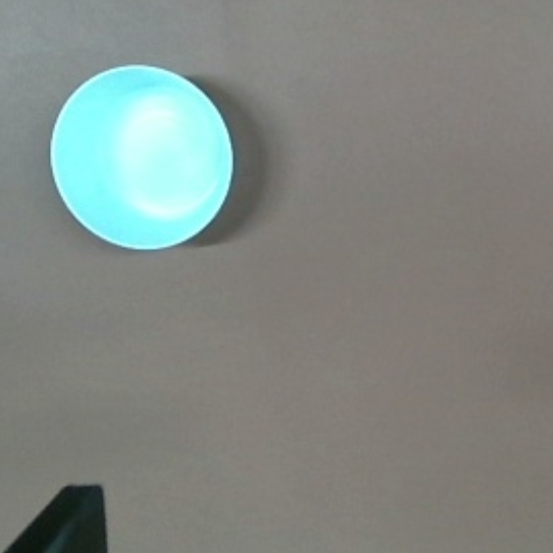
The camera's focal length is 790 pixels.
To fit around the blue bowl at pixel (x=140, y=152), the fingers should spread 4.6 inches.
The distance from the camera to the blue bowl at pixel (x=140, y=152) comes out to 21.5 inches.
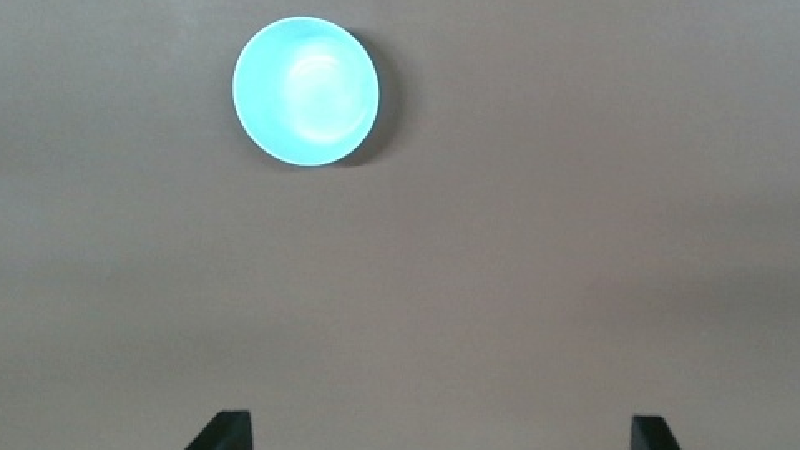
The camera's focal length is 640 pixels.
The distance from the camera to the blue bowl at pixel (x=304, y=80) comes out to 21.8 inches.
